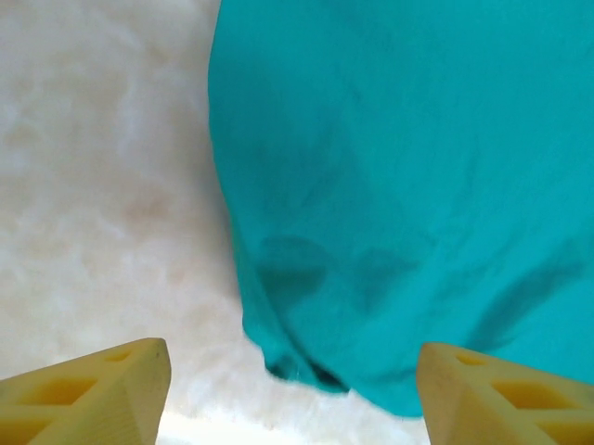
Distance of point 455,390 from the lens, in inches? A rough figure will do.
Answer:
3 in
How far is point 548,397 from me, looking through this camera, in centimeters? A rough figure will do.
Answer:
7 cm
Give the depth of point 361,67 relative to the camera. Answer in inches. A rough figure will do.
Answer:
9 in
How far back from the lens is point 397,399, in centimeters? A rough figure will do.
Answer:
21 cm
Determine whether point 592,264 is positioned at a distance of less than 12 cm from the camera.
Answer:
No
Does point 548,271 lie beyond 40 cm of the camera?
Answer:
No
